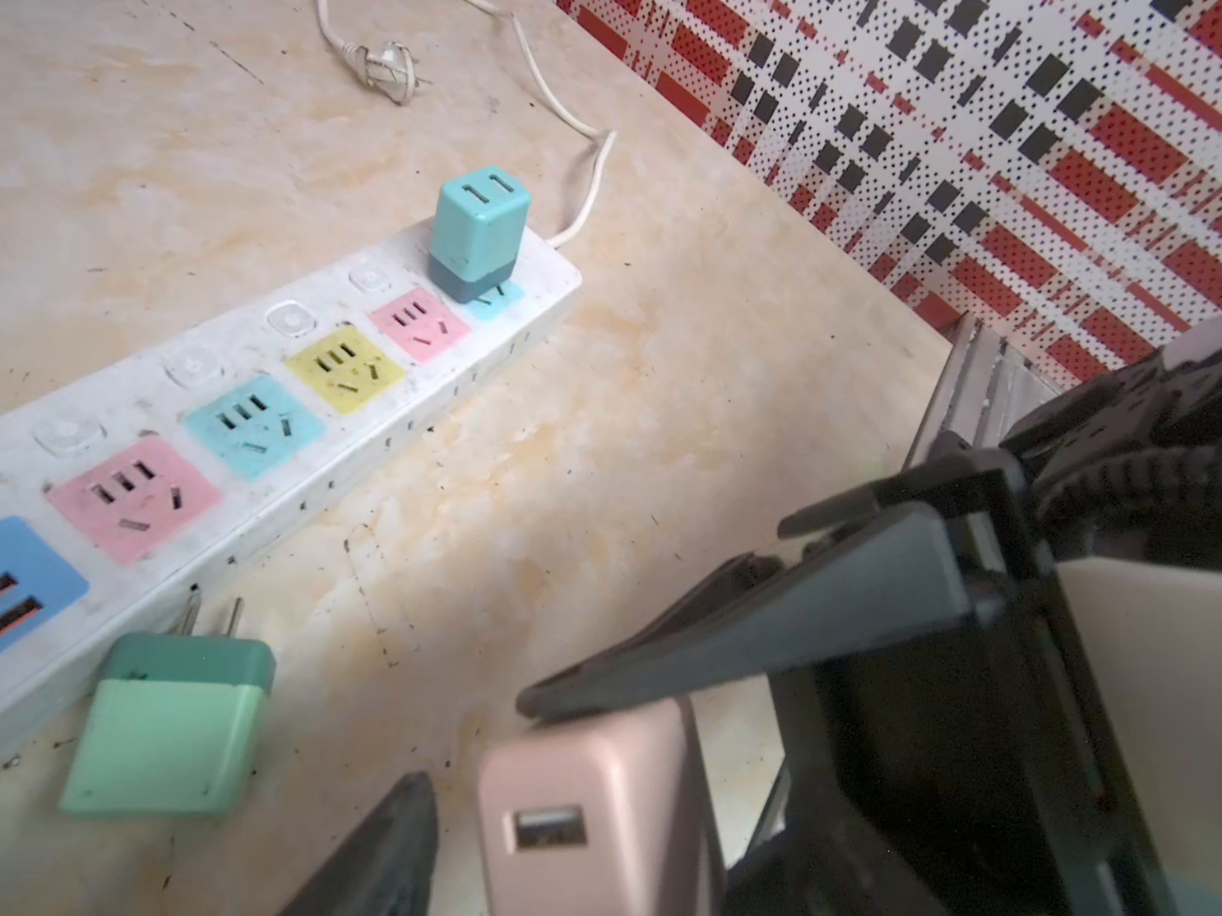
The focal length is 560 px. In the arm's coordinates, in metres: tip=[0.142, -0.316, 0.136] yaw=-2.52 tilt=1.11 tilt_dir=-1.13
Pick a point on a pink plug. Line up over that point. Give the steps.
Pink plug: at (595, 837)
Spot straight below the gripper: (606, 808)
Error right in the picture ≈ -0.008 m
Error up in the picture ≈ -0.006 m
Picture right, in the arm's axes = (cos(yaw), sin(yaw)) = (cos(-2.52), sin(-2.52)) = (-0.813, -0.582)
Picture up, in the arm's axes = (-sin(yaw), cos(yaw)) = (0.582, -0.813)
Move = error right · picture right + error up · picture up = -0.008 · (-0.813, -0.582) + (-0.006) · (0.582, -0.813) = (0.003, 0.010) m
New position = tip + move = (0.142, -0.316) + (0.003, 0.010) = (0.145, -0.306) m
Length of the move = √(0.003² + 0.010²) = 0.010 m
Lined up to begin with (within 0.02 m)? 0.010 < 0.02, so yes
